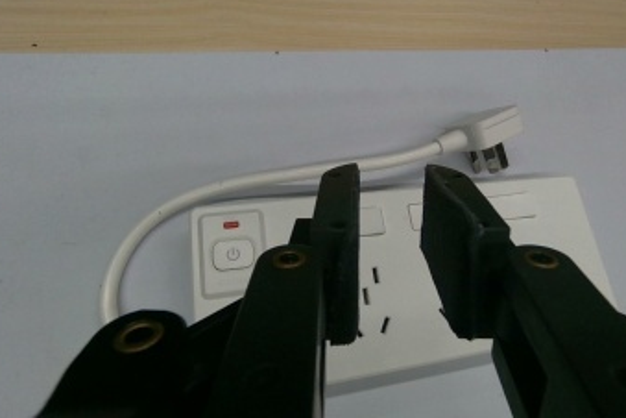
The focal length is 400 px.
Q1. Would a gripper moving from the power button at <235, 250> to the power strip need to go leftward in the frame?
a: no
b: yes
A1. a

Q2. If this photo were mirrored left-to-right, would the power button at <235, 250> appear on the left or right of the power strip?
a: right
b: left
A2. a

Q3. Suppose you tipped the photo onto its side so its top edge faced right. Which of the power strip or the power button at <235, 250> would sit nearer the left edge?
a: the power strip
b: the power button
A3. a

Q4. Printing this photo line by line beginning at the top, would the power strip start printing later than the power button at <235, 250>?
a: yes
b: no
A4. a

